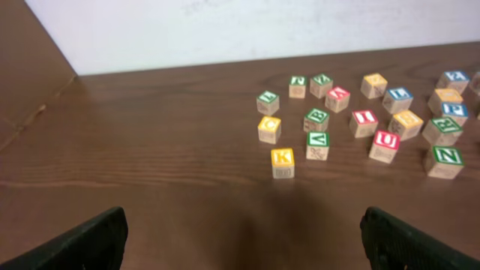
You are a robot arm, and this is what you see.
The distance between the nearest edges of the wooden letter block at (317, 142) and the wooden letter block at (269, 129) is 0.047 metres.
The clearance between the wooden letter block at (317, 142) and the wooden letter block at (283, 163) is 0.023 metres.
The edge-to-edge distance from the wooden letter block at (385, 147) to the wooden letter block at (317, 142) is 0.058 metres.
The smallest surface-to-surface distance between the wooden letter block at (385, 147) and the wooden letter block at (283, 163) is 0.111 metres.
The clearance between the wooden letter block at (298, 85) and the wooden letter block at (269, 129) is 0.093 metres.
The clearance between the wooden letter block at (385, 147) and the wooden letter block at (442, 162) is 0.034 metres.
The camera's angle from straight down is 45 degrees.
